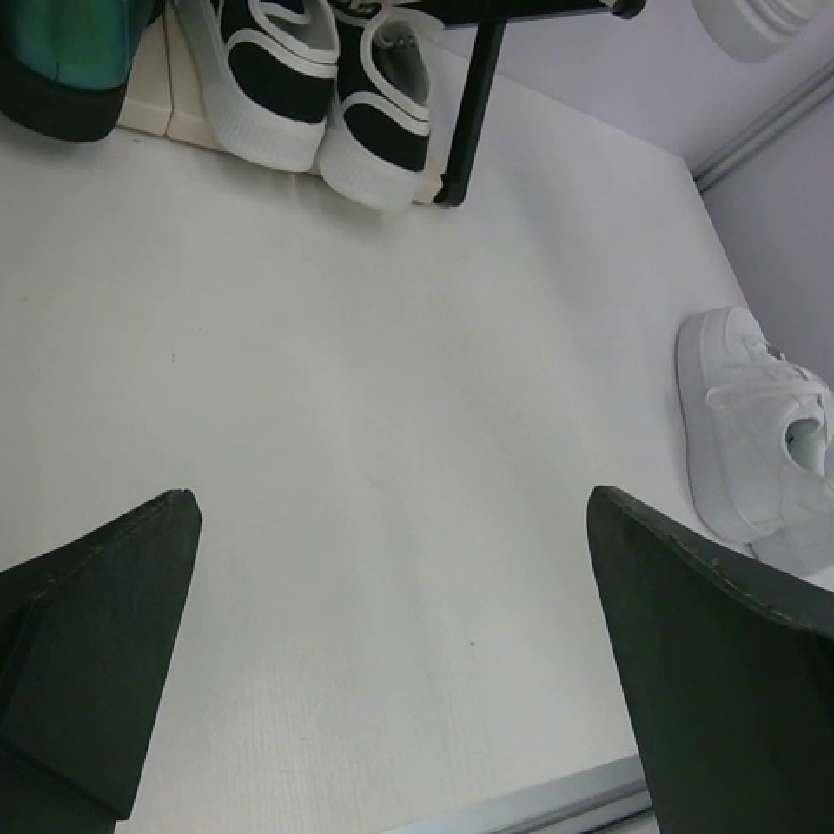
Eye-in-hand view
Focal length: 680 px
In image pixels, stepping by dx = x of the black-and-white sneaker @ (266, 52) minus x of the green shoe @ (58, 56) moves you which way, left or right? Right
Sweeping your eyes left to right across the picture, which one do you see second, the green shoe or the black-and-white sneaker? The black-and-white sneaker
